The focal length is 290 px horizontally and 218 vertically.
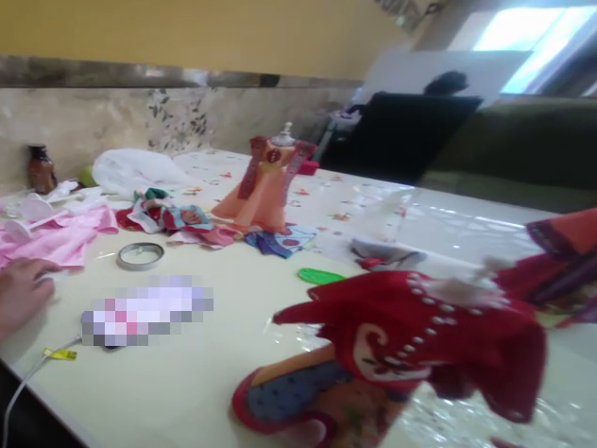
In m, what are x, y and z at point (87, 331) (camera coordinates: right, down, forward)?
(-0.242, 0.179, 0.291)

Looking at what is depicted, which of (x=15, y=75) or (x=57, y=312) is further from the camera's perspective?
(x=15, y=75)

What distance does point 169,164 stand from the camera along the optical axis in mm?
894

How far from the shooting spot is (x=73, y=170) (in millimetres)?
693

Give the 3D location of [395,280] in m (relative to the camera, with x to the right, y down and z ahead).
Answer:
(0.046, 0.041, 0.196)

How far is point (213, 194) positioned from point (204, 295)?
1.706 ft

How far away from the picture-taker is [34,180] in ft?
1.801

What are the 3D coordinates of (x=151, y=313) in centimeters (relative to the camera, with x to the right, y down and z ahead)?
(-17.3, 15.3, 33.7)

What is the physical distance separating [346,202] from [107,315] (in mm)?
799

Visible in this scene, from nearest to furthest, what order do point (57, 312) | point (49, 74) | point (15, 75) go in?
point (57, 312) → point (15, 75) → point (49, 74)

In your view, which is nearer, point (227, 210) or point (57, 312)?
point (57, 312)

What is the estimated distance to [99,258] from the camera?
0.412 meters

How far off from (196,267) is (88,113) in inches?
24.75

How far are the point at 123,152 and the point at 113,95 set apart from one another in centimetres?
19.7

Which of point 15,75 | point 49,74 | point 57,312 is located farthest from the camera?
point 49,74

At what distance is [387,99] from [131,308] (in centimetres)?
229.3

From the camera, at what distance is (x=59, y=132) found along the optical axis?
601 mm

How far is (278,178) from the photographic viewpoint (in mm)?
608

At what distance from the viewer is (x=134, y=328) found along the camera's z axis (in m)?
0.324

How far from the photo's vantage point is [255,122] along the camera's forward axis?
5.282 ft

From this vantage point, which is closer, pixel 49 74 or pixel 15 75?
pixel 15 75

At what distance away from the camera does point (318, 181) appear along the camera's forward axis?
1142 mm

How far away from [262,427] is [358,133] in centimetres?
231.7
